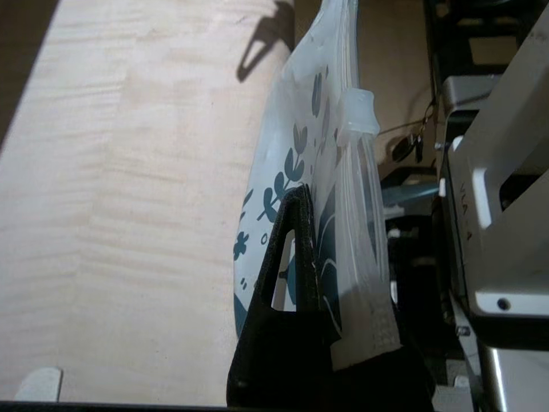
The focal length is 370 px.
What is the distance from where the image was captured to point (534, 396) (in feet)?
0.99

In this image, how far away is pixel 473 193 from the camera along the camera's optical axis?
361mm

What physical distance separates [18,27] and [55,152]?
15.0 cm

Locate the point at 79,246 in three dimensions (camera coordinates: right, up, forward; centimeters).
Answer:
(-12.5, -2.6, 23.8)

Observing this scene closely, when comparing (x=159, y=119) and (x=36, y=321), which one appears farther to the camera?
(x=159, y=119)

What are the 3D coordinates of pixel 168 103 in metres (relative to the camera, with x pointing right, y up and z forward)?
(-0.081, 0.078, 0.285)

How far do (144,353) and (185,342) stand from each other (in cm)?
2.3

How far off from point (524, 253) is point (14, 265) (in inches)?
13.78

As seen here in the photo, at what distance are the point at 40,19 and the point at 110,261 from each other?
0.25 m

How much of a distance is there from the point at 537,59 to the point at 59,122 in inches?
13.64

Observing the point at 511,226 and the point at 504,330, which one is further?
the point at 504,330

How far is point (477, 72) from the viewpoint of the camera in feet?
1.50

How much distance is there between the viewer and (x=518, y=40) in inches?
18.96

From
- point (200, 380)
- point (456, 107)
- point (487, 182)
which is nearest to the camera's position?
point (200, 380)

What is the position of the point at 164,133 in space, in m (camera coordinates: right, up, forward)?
(-0.081, 0.053, 0.273)

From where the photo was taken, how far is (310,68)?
0.14m

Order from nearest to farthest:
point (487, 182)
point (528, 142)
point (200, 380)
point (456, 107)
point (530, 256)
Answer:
point (200, 380), point (530, 256), point (528, 142), point (487, 182), point (456, 107)

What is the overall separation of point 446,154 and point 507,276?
0.18 m

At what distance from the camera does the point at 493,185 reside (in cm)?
36.9

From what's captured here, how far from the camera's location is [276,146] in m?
0.16

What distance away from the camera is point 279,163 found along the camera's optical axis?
15.2 centimetres

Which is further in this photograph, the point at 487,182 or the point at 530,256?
the point at 487,182

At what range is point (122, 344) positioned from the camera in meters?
0.21
